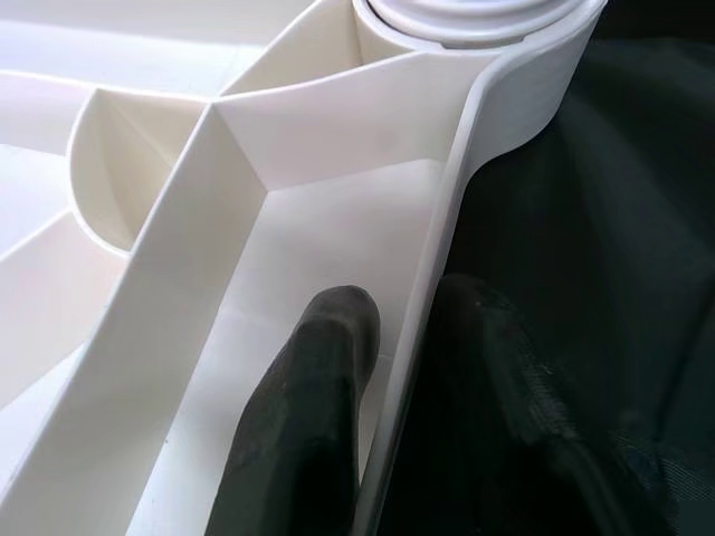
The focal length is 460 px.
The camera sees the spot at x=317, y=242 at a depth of 13.3 centimetres.
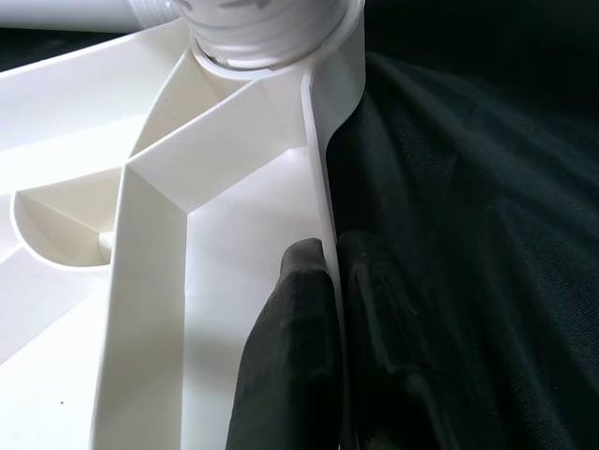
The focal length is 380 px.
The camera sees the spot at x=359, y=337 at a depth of 6.2 centimetres.
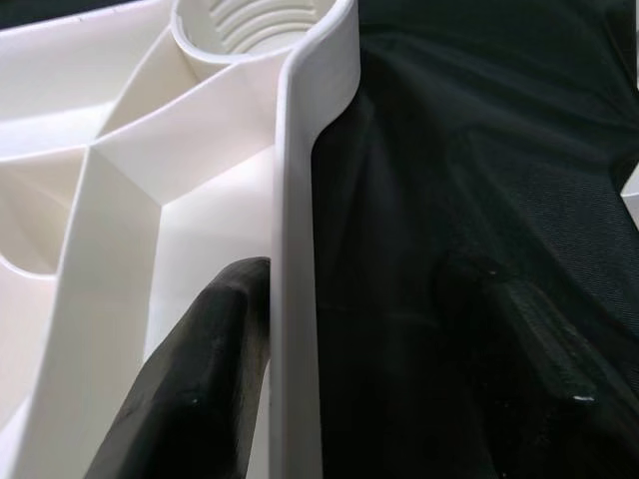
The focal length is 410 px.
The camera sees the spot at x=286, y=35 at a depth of 14.5 centimetres.
